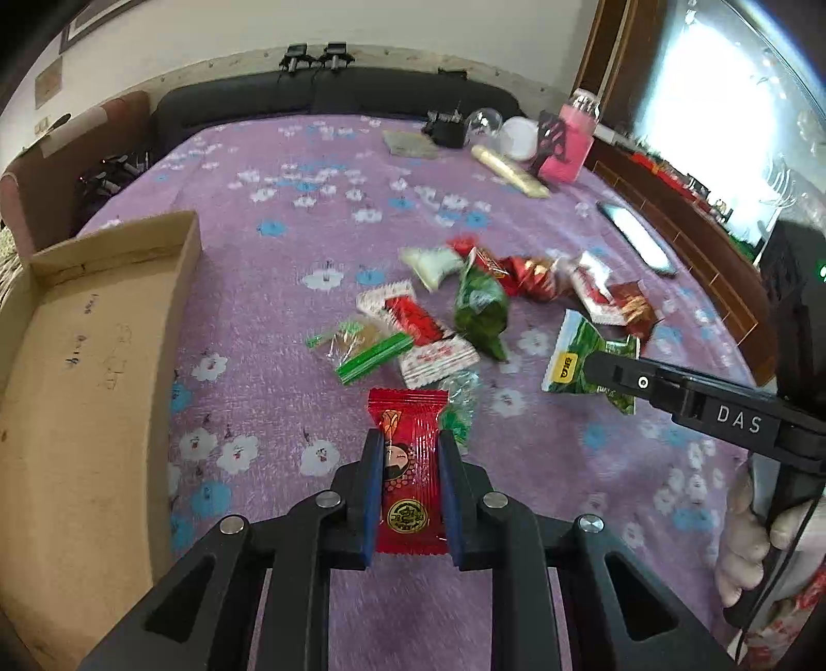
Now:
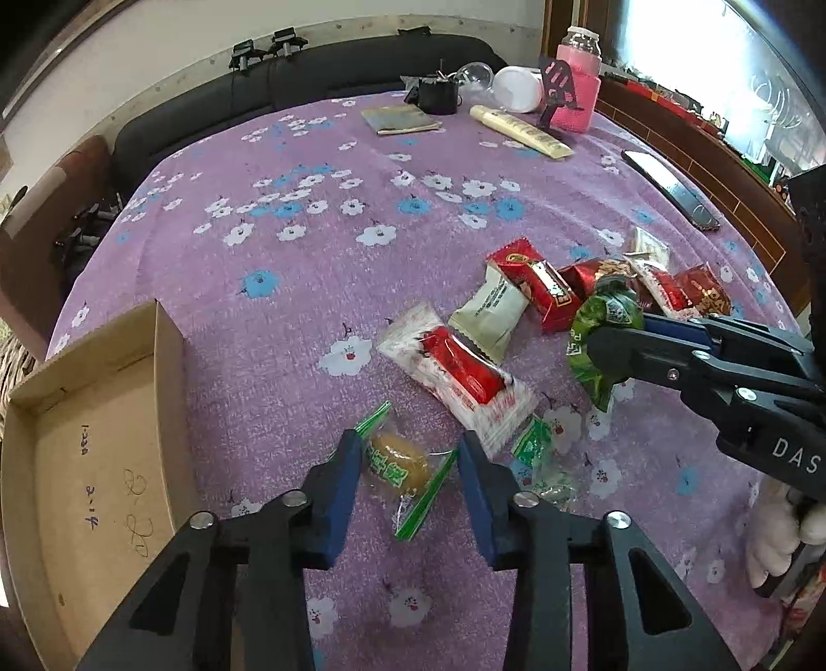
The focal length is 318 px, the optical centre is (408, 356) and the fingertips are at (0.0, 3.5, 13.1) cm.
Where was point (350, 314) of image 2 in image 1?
[334, 256]
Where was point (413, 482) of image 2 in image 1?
[365, 334]
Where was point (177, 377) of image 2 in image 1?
[190, 272]
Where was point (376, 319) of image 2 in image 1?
[351, 263]
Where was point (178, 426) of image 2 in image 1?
[181, 302]
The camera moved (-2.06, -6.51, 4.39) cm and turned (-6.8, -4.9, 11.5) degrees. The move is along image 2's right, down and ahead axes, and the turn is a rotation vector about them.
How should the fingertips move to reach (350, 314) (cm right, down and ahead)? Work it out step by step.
In image 1: (334, 256)
Lens distortion: small
Without the rotation = (334, 256) rotated by (6.8, 4.9, -11.5) degrees = (337, 230)
Parallax in y = 230 − 314 = -84 px
Pixels from centre = 230 − 356 = -126 px
Depth = (focal length × move down − pixels from centre × move ahead) ÷ parallax = (318 × (-6.51) − (-126) × 4.39) ÷ (-84) = (-2070.18 − (-553.14)) ÷ (-84) = -1517.04 ÷ (-84) = 18.1 cm
Right of the camera = (x − centre x) × depth ÷ focal length = (350 − 408) × 18.1 ÷ 318 = -3.3 cm
Down from the camera = (y − centre y) × depth ÷ focal length = (314 − 356) × 18.1 ÷ 318 = -2.4 cm
Offset = (right, down, depth) − fingertips = (-3.3, -2.4, 18.1) − (0.0, 3.5, 13.1) = (-3.3, -5.9, 5.0) cm
Between the fingers? no
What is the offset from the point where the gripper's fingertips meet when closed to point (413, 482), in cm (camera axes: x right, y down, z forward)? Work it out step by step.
In image 1: (365, 334)
Lens distortion: small
Without the rotation = (365, 334) rotated by (6.8, 4.9, -11.5) degrees = (385, 303)
Parallax in y = 303 − 482 = -179 px
Pixels from centre = 303 − 356 = -53 px
Depth = (focal length × move down − pixels from centre × move ahead) ÷ parallax = (318 × (-6.51) − (-53) × 4.39) ÷ (-179) = (-2070.18 − (-232.67)) ÷ (-179) = -1837.51 ÷ (-179) = 10.3 cm
Right of the camera ≈ 0.2 cm
Down from the camera ≈ 4.3 cm
Offset = (right, down, depth) − fingertips = (0.2, 4.3, 10.3) − (0.0, 3.5, 13.1) = (0.2, 0.8, -2.8) cm
Between the fingers? maybe
